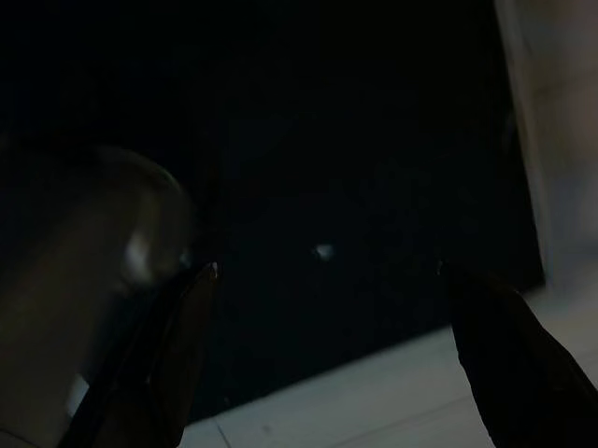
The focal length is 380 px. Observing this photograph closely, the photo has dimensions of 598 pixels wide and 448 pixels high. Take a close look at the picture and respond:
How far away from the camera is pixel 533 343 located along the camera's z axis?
0.233ft

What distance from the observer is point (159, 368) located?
7.2cm
